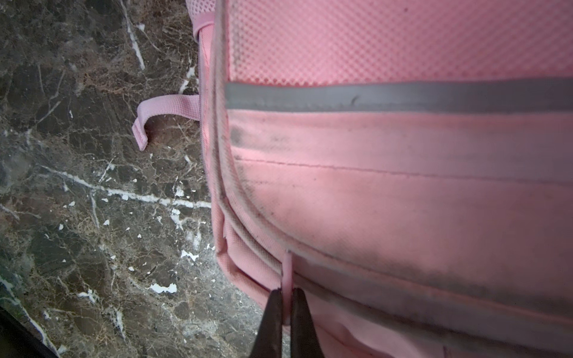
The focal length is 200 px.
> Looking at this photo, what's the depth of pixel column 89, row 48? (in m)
0.225 m
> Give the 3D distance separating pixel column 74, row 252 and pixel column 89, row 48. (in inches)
8.5 in
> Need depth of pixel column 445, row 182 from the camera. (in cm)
6.5 cm
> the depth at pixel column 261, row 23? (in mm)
68 mm
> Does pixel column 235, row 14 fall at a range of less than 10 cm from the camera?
Yes
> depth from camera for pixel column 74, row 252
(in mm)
228 mm
